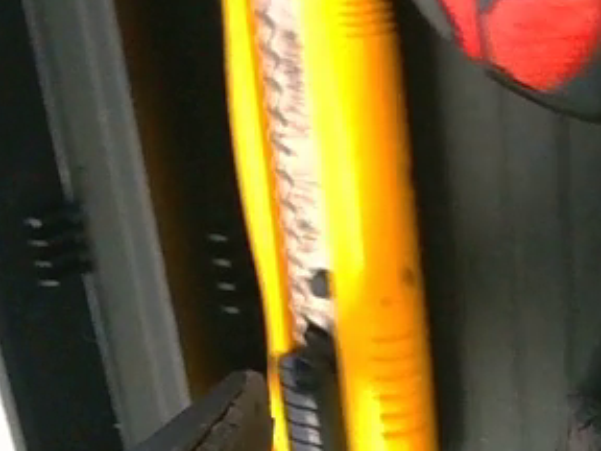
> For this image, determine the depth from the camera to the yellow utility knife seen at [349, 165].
0.145 meters
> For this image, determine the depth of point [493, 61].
0.121 meters
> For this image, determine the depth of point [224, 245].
0.172 meters
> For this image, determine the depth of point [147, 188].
0.162 meters
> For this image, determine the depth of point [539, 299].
0.145 meters
